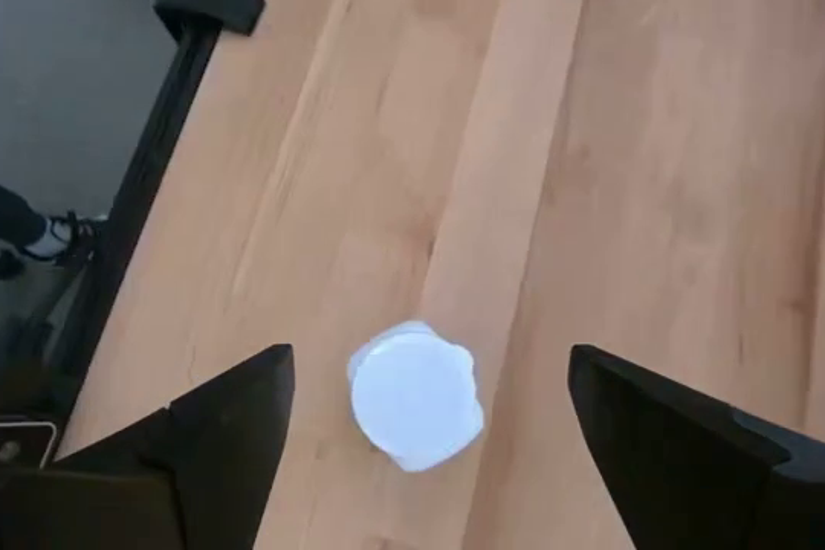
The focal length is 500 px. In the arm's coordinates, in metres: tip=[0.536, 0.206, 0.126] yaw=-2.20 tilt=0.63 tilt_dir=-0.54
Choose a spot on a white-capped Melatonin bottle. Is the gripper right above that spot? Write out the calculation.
White-capped Melatonin bottle: at (417, 401)
Spot straight below the gripper: (433, 377)
Error right in the picture ≈ -0.005 m
Error up in the picture ≈ -0.006 m
Picture right, in the arm's axes = (cos(yaw), sin(yaw)) = (cos(-2.20), sin(-2.20)) = (-0.589, -0.808)
Picture up, in the arm's axes = (-sin(yaw), cos(yaw)) = (0.808, -0.589)
Move = error right × picture right + error up × picture up = -0.005 × (-0.589, -0.808) + (-0.006) × (0.808, -0.589) = (-0.002, 0.008) m
New position = tip + move = (0.536, 0.206) + (-0.002, 0.008) = (0.534, 0.214) m
Length of the move = √((-0.002)² + 0.008²) = 0.008 m
Lined up (within 0.02 m)? 0.008 < 0.02, so yes
